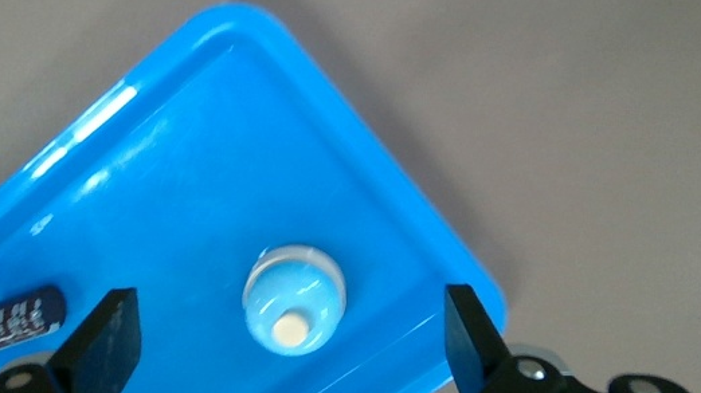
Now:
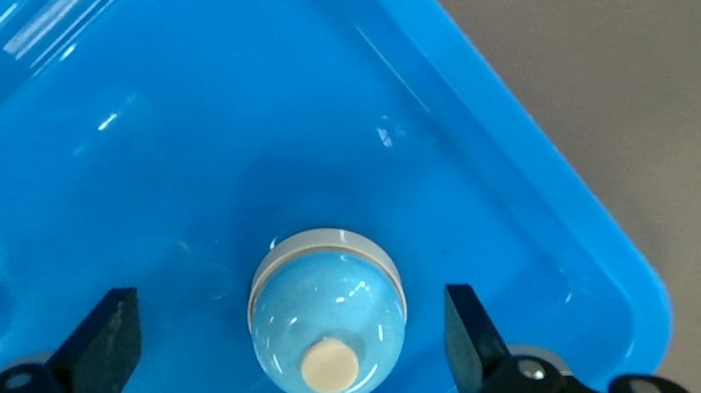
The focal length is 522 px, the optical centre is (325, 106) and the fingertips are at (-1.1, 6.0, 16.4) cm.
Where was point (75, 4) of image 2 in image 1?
[149, 108]
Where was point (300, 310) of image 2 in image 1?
[275, 296]
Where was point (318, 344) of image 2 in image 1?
[285, 316]
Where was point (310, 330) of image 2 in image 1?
[281, 308]
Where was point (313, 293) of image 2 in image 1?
[284, 285]
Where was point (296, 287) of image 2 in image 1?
[274, 281]
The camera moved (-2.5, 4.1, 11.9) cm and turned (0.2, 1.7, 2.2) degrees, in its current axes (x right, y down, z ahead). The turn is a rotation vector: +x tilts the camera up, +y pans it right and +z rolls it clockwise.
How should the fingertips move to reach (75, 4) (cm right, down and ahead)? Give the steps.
Same point in image 1: (149, 108)
Lens distortion: small
Corrected for the turn = (149, 108) rotated by (-0.2, -1.7, -2.2) degrees = (132, 117)
Shift in y = 117 − 4 = 113 px
Pixels from centre = 117 − 106 = 11 px
Depth = (focal length × move down − pixels from centre × move ahead) / shift = (522 × 4.1 − 11 × 11.9) / 113 = (2140.2 − 130.9) / 113 = 2009.3 / 113 = 17.8 cm
Right of the camera = (x − centre x) × depth / focal length = (75 − 325) × 17.8 / 522 = -8.5 cm
Down from the camera = (y − centre y) × depth / focal length = (4 − 106) × 17.8 / 522 = -3.5 cm
Offset = (right, down, depth) − fingertips = (-8.5, -3.5, 17.8) − (-1.1, 6.0, 16.4) = (-7.4, -9.5, 1.4) cm
Is that point where the fingertips would close? no
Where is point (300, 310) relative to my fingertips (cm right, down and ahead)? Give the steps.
Same point in image 1: (275, 296)
Lens distortion: small
Corrected for the turn = (275, 296) rotated by (-0.2, -1.7, -2.2) degrees = (267, 301)
Shift in x = 267 − 300 = -33 px
Pixels from centre = 267 − 325 = -58 px
Depth = (focal length × move right − pixels from centre × move ahead) / shift = (522 × (-2.5) − (-58) × 11.9) / (-33) = (-1305 − (-690.2)) / (-33) = -614.8 / (-33) = 18.6 cm
Right of the camera = (x − centre x) × depth / focal length = (300 − 325) × 18.6 / 522 = -0.9 cm
Down from the camera = (y − centre y) × depth / focal length = (310 − 106) × 18.6 / 522 = 7.3 cm
Offset = (right, down, depth) − fingertips = (-0.9, 7.3, 18.6) − (-1.1, 6.0, 16.4) = (0.2, 1.3, 2.2) cm
Is that point where the fingertips would close? no
